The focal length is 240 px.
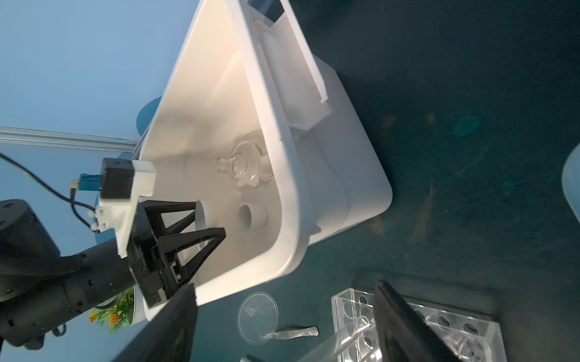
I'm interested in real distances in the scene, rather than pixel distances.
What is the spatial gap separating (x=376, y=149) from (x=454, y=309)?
0.494 feet

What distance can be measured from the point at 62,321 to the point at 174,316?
25.1 cm

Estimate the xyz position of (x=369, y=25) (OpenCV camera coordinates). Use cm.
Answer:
(9.4, -17.3, 26.9)

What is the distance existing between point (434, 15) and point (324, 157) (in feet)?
0.575

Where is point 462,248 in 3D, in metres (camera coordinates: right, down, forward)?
(0.146, 0.053, 0.213)

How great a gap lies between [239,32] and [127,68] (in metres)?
0.480

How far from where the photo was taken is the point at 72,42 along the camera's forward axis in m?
0.409

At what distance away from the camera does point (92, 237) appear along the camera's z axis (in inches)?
28.79

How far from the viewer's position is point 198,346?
0.594m

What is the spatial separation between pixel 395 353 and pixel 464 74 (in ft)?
0.722

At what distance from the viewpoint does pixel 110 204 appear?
0.216m

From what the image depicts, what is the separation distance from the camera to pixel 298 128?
0.147 meters

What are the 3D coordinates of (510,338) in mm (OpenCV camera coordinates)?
(163, 109, 194)

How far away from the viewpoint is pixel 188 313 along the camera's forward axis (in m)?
0.091

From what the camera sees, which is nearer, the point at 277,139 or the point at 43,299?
the point at 277,139

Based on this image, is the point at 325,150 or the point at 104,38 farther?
the point at 104,38

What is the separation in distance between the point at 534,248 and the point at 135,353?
24.6 cm

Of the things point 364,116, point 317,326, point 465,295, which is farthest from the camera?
point 317,326

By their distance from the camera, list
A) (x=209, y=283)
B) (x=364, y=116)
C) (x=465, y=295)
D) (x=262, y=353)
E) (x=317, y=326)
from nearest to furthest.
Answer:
(x=209, y=283) < (x=465, y=295) < (x=364, y=116) < (x=317, y=326) < (x=262, y=353)

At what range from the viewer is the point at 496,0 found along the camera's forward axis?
0.189 meters

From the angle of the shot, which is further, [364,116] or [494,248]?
[364,116]

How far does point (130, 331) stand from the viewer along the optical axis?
2.472 feet

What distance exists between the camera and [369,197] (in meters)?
0.217
